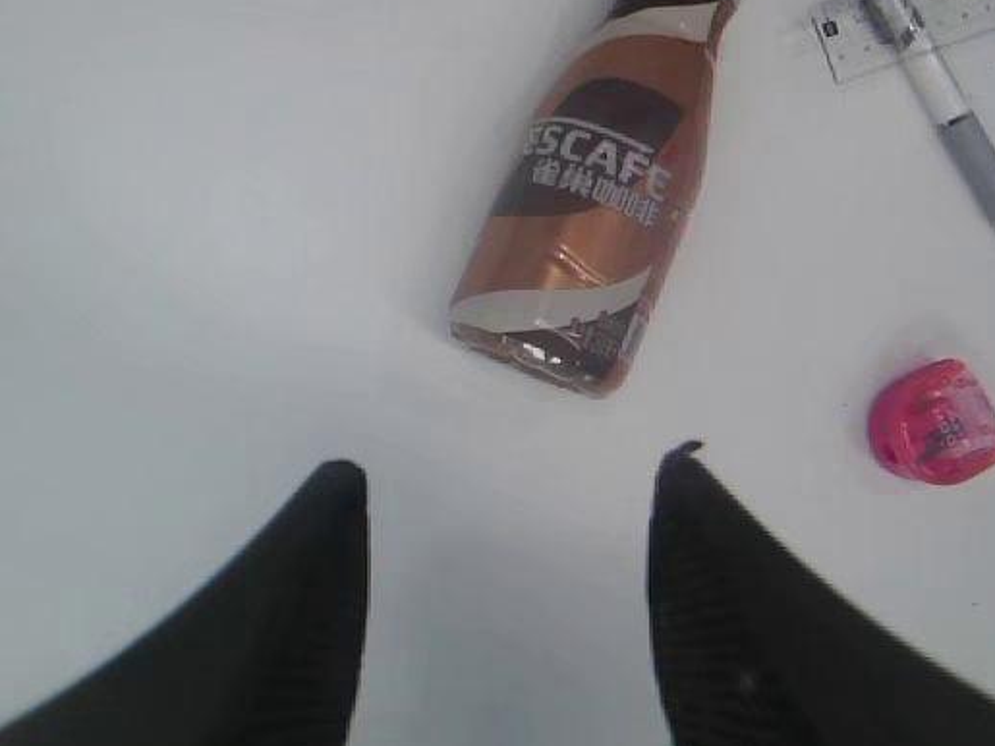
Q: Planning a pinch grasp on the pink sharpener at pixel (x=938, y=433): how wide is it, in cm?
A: 4.1 centimetres
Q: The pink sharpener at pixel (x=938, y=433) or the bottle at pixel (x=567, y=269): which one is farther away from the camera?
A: the pink sharpener
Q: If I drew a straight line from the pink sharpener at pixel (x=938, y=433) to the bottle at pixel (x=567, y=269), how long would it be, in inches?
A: 5.9 inches
